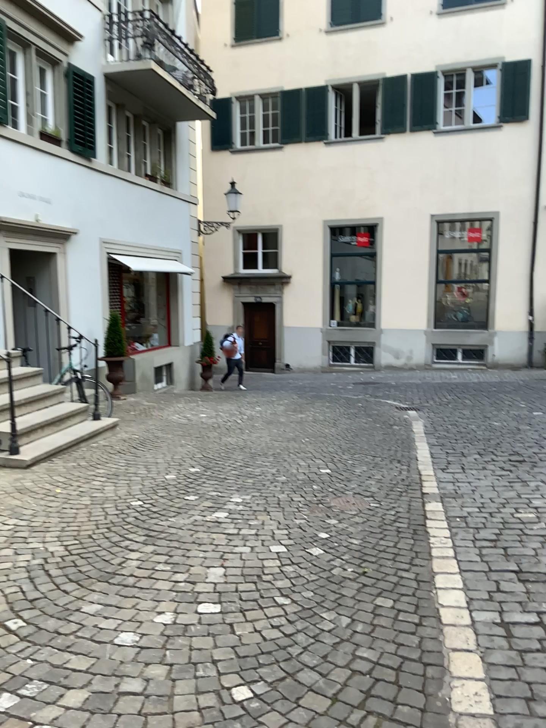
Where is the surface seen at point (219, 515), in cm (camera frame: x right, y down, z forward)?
(-40, 110, 435)

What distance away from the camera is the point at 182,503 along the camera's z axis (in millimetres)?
4586

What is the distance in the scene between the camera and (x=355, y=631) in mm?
2760

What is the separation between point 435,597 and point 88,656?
1.70 metres

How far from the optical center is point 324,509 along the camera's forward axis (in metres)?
4.49

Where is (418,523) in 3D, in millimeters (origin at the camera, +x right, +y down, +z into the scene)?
(998, 1120, 4188)

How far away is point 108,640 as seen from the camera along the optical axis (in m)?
2.65

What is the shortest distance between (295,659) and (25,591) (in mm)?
1495

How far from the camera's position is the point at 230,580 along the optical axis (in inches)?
129

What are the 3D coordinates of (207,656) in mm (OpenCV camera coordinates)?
(-278, 1233, 2523)

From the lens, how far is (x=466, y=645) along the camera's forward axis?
2631 millimetres

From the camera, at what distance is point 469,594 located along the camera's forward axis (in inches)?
122

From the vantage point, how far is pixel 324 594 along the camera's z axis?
10.2 feet

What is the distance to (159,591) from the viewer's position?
312 cm
